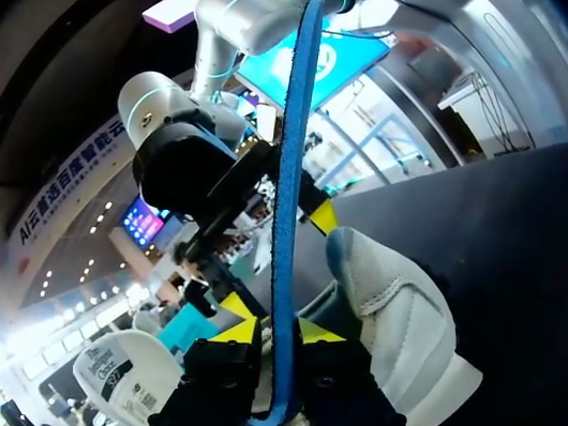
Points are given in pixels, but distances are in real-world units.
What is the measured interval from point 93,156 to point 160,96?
7.41 m

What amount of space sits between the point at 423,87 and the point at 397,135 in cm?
120.7

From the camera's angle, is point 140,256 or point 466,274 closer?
point 466,274

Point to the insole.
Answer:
[286,183]

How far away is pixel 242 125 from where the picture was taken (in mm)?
360

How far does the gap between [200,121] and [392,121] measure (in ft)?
8.80

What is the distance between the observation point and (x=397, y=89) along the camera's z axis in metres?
1.50

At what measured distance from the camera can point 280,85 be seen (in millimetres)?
1404

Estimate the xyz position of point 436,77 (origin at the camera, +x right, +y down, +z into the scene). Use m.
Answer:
(1.281, -1.176, 1.330)

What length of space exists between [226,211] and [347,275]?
13.5cm

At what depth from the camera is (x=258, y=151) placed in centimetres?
18.3

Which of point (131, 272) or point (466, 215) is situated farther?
point (131, 272)

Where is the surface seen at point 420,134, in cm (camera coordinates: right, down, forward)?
(115.9, -69.4, 160.0)

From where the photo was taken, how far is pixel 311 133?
9.697 feet

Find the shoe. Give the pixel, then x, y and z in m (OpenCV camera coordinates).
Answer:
(399, 314), at (0.050, 0.042, 0.082)

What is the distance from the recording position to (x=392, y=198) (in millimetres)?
430

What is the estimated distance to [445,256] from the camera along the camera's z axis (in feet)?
0.61

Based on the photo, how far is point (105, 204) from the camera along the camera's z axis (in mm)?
5367

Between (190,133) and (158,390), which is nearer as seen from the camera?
(158,390)
